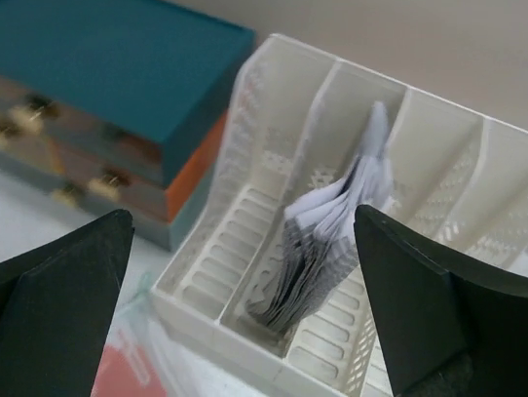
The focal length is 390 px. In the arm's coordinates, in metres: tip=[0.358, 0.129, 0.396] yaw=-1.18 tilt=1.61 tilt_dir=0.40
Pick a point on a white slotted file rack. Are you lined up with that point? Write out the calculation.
White slotted file rack: pixel (443, 145)
Where the gripper would land if lowered straight down: (222, 342)
Offset right in the image ≈ 0.226 m
Offset up in the image ≈ 0.208 m
Image right, in the arm's axes = (cos(yaw), sin(yaw)) = (cos(-1.18), sin(-1.18)) = (0.381, -0.925)
Image up, in the arm's axes = (-sin(yaw), cos(yaw)) = (0.925, 0.381)
Move = offset right × image right + offset up × image up = 0.226 × (0.381, -0.925) + 0.208 × (0.925, 0.381) = (0.279, -0.130) m
Target = tip + move = (0.358, 0.129) + (0.279, -0.130) = (0.637, -0.001) m
Distance to move = √(0.279² + (-0.130)²) = 0.308 m
Lined up (within 0.02 m)? 0.308 ≥ 0.02, so no
